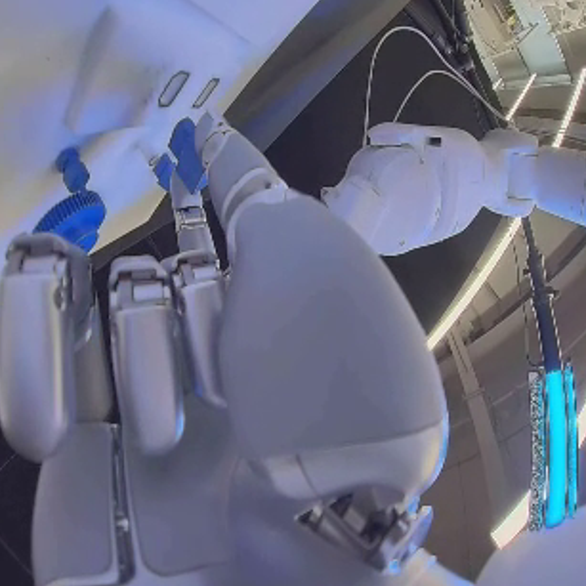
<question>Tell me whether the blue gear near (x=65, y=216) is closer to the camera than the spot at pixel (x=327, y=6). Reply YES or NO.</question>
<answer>YES</answer>
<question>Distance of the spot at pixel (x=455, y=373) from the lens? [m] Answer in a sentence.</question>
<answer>In camera coordinates, the spot at pixel (x=455, y=373) has a depth of 2.56 meters.</answer>
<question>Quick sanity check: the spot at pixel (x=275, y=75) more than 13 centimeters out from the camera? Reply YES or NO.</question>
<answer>YES</answer>
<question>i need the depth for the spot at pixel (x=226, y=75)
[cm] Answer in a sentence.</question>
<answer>The distance from the camera to the spot at pixel (x=226, y=75) is 15 centimeters.</answer>
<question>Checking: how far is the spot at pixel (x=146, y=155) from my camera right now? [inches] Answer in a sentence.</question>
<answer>Relative to the camera, the spot at pixel (x=146, y=155) sits at a depth of 6 inches.</answer>
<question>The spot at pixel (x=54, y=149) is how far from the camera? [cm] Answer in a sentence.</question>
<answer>Measured from the camera, the spot at pixel (x=54, y=149) is 8 centimeters away.</answer>
